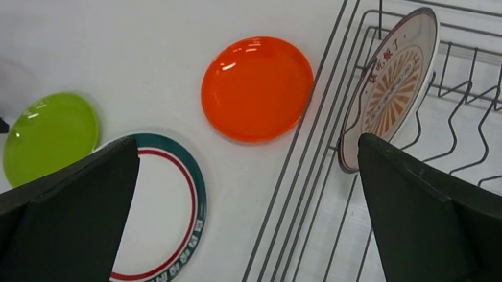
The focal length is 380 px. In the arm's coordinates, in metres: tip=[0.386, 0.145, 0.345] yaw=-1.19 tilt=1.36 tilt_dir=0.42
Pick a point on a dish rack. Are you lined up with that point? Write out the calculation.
Dish rack: pixel (486, 125)
Going straight down, the gripper lands at: (313, 241)
Offset right in the image ≈ 0.207 m
Offset up in the image ≈ 0.116 m
Image right, in the arm's axes = (cos(yaw), sin(yaw)) = (cos(-1.19), sin(-1.19)) = (0.372, -0.928)
Image up, in the arm's axes = (-sin(yaw), cos(yaw)) = (0.928, 0.372)
Move = offset right · image right + offset up · image up = 0.207 · (0.372, -0.928) + 0.116 · (0.928, 0.372) = (0.185, -0.149) m
New position = tip + move = (0.386, 0.145) + (0.185, -0.149) = (0.571, -0.004) m
Distance to move = √(0.185² + (-0.149)²) = 0.238 m
Lined up (within 0.02 m)? 0.238 ≥ 0.02, so no
